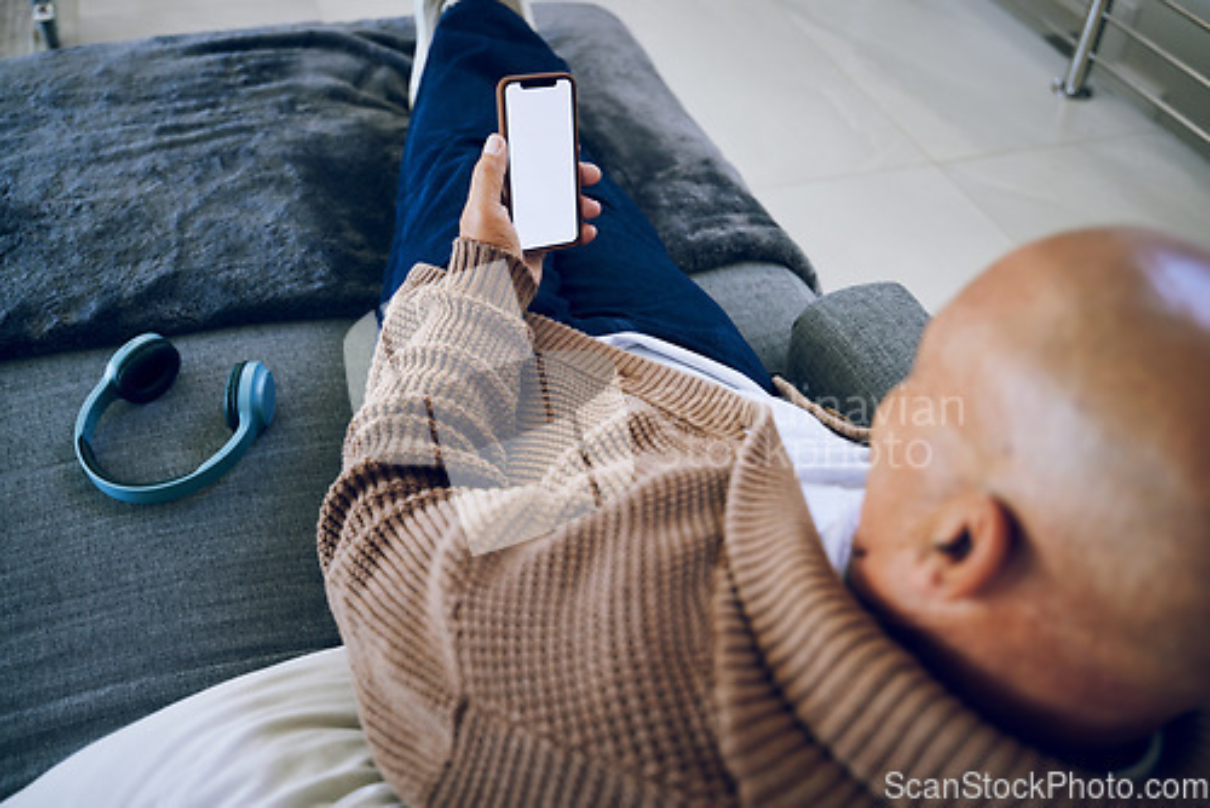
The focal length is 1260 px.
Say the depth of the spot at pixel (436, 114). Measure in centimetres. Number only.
119.9
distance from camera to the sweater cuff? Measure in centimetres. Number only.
95.6
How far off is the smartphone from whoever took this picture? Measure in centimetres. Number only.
108.4
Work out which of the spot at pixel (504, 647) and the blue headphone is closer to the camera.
spot at pixel (504, 647)
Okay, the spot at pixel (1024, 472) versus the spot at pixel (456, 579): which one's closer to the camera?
spot at pixel (1024, 472)
